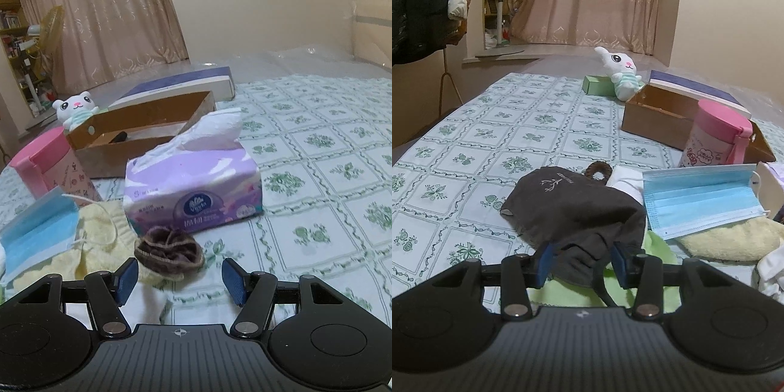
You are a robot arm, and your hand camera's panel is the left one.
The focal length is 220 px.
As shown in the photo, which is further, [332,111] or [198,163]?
[332,111]

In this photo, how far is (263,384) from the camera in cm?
3.5

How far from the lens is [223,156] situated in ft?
0.73

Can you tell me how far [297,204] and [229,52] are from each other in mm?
1317

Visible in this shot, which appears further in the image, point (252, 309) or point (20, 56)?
point (20, 56)

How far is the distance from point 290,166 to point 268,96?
31.6 cm

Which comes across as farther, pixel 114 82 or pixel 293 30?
pixel 114 82

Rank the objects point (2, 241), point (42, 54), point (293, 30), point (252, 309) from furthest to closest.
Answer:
point (42, 54), point (293, 30), point (2, 241), point (252, 309)

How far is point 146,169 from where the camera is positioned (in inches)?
9.07

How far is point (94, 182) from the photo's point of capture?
387 millimetres

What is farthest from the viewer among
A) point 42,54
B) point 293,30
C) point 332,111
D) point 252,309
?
point 42,54

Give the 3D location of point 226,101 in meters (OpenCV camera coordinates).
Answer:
(0.081, -0.239, 0.536)

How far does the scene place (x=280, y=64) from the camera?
2.772ft

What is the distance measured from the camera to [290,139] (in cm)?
34.6

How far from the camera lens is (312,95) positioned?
0.48m

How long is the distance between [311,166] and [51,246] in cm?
34.6

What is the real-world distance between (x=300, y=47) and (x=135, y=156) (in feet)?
4.69

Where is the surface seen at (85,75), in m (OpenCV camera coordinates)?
(-1.083, -1.236, 1.842)

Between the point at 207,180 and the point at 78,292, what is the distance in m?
0.15

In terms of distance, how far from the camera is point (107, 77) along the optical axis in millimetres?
1881

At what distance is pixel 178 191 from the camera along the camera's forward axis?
8.15 inches

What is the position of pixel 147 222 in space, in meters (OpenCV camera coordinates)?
(-0.048, 0.027, 0.219)

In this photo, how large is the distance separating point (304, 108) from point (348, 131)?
0.409 feet
